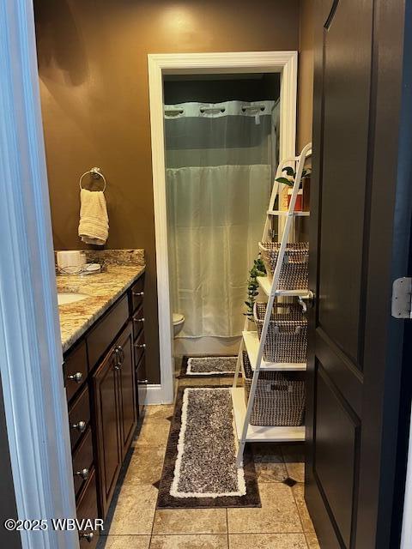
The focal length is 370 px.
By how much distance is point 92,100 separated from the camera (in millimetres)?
2273

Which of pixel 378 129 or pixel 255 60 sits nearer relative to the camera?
pixel 378 129

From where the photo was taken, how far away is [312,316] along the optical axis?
1464mm

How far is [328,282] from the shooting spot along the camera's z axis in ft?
4.14

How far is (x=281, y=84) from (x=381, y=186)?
1.74 metres

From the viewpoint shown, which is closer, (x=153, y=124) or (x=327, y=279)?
(x=327, y=279)

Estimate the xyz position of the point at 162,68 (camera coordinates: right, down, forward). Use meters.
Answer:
(-0.26, -1.24, 2.23)

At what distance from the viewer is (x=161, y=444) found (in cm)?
212

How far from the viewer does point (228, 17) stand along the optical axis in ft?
7.20

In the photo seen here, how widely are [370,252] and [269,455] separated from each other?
1.55 metres

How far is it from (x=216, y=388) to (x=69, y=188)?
1.74 m

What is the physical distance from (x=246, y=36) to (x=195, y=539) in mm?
2612

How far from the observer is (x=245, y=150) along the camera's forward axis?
10.0 ft

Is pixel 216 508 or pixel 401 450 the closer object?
pixel 401 450

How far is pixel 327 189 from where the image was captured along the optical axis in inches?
49.6

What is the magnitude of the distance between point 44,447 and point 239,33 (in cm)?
237

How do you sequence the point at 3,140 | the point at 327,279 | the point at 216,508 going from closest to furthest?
the point at 3,140 < the point at 327,279 < the point at 216,508

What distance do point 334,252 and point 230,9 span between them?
5.95 ft

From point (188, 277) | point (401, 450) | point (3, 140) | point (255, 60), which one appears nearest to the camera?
point (3, 140)

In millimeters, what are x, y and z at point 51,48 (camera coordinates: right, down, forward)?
(-921, -1344, 2205)

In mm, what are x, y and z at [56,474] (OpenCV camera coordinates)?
(-327, 438, 810)

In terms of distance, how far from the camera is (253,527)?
1.57m

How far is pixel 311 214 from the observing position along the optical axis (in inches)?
58.1
